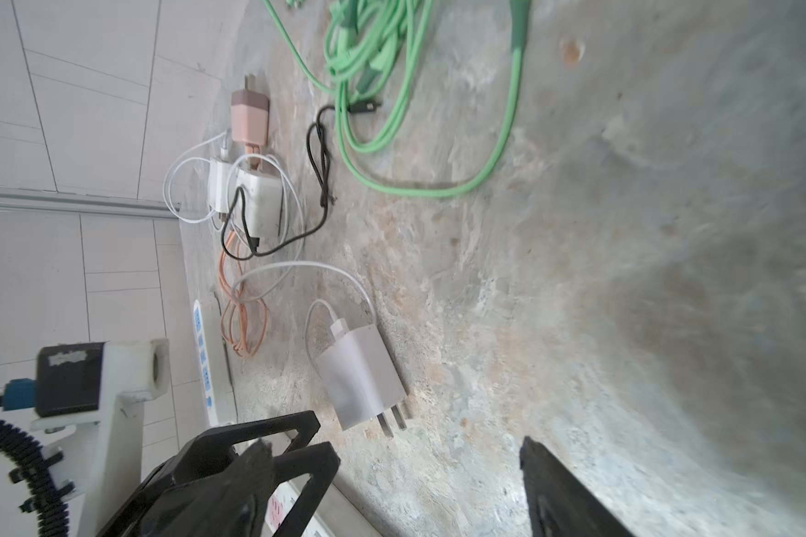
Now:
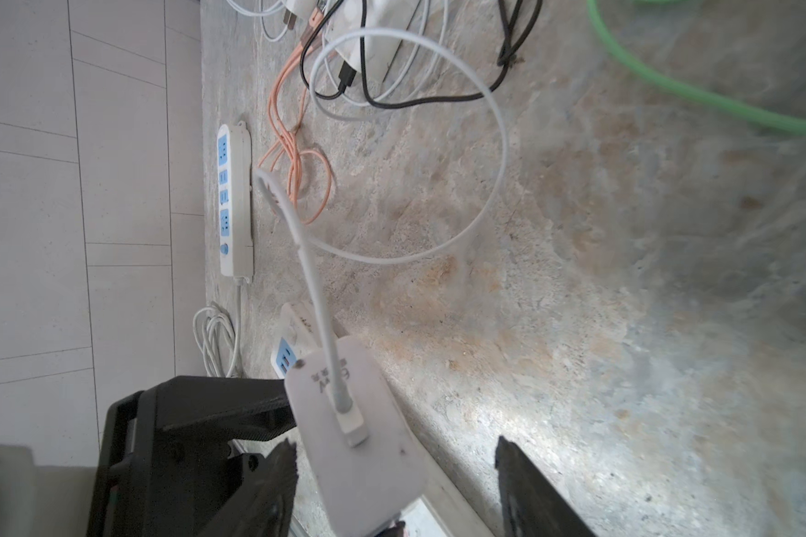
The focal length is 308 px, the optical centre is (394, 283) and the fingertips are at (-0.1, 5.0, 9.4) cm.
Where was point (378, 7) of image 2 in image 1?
[254, 196]
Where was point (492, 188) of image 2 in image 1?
[348, 282]
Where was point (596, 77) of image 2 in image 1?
[369, 196]
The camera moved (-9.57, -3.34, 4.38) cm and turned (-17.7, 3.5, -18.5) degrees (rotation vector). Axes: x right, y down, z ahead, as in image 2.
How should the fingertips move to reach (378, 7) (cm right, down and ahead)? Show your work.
In image 1: (254, 196)
Lens distortion: small
With the camera's turn undone = (254, 196) rotated by (17.7, -3.5, 18.5) degrees = (263, 20)
Disparity in x = 263 − 378 = -115 px
Pixels from centre = 263 − 394 = -131 px
Depth = (focal length × move right − pixels from centre × move ahead) / disparity = (308 × (-9.57) − (-131) × 4.38) / (-115) = (-2947.56 − (-573.78)) / (-115) = -2373.78 / (-115) = 20.6 cm
Right of the camera ≈ -1.0 cm
Down from the camera ≈ -17.3 cm
Offset = (right, down, depth) − fingertips = (-1.0, -17.3, 20.6) − (-0.1, 5.0, 9.4) = (-0.9, -22.3, 11.2) cm
Between the fingers? no
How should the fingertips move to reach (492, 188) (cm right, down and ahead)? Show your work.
In image 1: (348, 282)
Lens distortion: small
With the camera's turn undone = (348, 282) rotated by (17.7, -3.5, 18.5) degrees = (344, 165)
Disparity in x = 344 − 492 = -148 px
Pixels from centre = 344 − 394 = -50 px
Depth = (focal length × move right − pixels from centre × move ahead) / disparity = (308 × (-9.57) − (-50) × 4.38) / (-148) = (-2947.56 − (-219)) / (-148) = -2728.56 / (-148) = 18.4 cm
Right of the camera ≈ 5.9 cm
Down from the camera ≈ -5.3 cm
Offset = (right, down, depth) − fingertips = (5.9, -5.3, 18.4) − (-0.1, 5.0, 9.4) = (6.0, -10.3, 9.0) cm
Between the fingers? no
